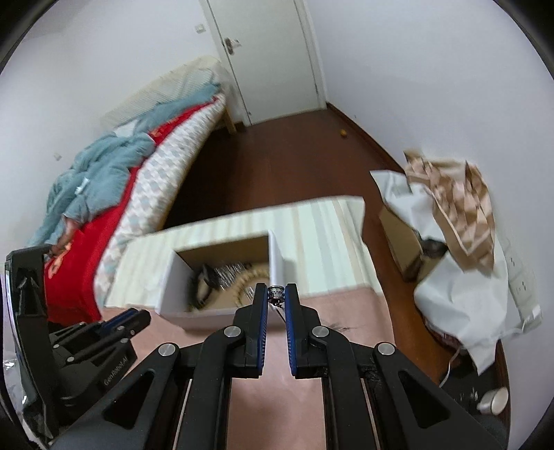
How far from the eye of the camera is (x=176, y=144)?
920 mm

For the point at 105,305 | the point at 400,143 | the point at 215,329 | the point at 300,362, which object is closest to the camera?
the point at 300,362

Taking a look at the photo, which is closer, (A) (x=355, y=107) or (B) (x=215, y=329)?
(B) (x=215, y=329)

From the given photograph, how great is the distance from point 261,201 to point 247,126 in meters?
1.42

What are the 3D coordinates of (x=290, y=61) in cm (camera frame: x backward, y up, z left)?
(-162.2, 176.3, -15.6)

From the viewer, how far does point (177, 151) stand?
34.55 inches

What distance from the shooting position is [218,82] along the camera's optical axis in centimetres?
161.6

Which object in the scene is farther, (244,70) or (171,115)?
(244,70)

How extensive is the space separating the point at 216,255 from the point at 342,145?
4.674 feet

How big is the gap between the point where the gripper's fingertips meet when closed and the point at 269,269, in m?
0.23

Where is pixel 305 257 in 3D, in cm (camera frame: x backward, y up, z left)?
(-35.8, -3.7, -5.1)

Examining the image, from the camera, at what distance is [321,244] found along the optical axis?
1.209 ft

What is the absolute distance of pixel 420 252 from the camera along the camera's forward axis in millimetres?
558

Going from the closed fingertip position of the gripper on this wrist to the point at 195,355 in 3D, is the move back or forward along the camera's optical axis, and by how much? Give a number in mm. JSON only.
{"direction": "back", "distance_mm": 65}

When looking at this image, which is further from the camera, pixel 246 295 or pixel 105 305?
pixel 105 305

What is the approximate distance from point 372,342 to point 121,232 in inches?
26.61

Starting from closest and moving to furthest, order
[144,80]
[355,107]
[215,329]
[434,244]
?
[215,329], [434,244], [355,107], [144,80]

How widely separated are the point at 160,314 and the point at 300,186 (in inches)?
42.92

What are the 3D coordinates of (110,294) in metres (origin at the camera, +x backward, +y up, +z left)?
(-0.405, -0.149, 0.417)

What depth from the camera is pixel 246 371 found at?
0.203ft

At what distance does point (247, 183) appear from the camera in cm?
137.0

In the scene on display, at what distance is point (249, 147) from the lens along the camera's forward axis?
1.75 metres

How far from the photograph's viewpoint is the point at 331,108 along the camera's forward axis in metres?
1.95

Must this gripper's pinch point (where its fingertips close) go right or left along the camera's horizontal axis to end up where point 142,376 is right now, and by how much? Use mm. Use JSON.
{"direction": "left", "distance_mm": 42}

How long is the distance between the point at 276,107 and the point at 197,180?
4.074 feet

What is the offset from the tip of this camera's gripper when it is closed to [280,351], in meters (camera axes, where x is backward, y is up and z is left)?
(-0.136, -0.124, -0.006)

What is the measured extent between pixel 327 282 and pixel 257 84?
2228mm
